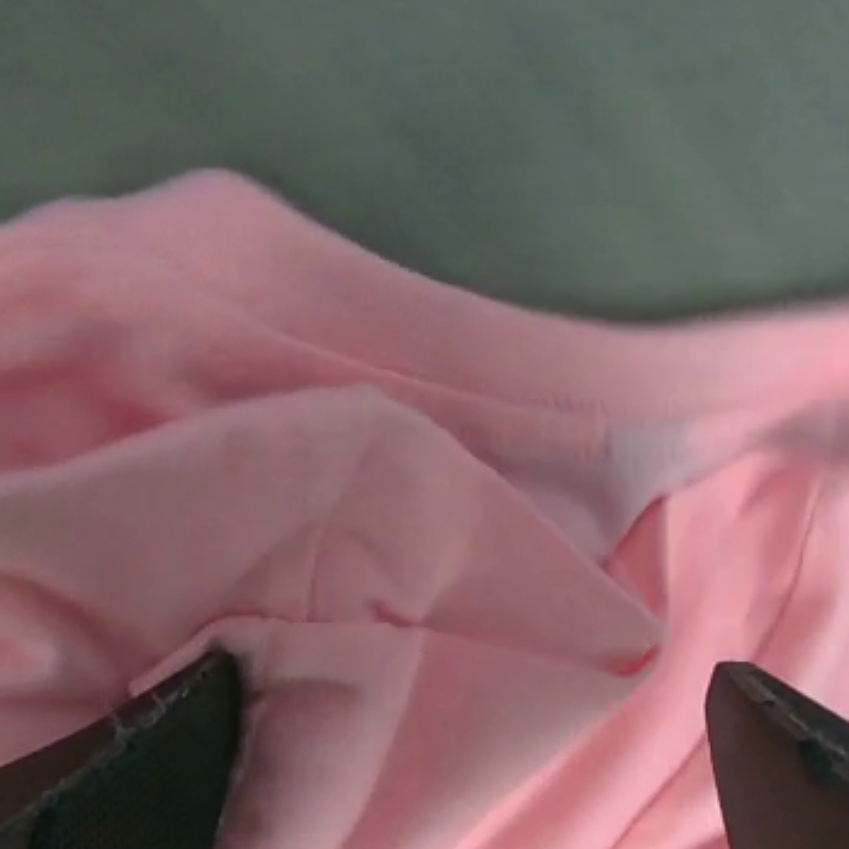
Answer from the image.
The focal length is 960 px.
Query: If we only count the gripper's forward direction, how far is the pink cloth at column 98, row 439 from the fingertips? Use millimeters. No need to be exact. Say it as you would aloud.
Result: fifteen millimetres
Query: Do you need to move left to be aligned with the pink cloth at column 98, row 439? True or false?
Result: true
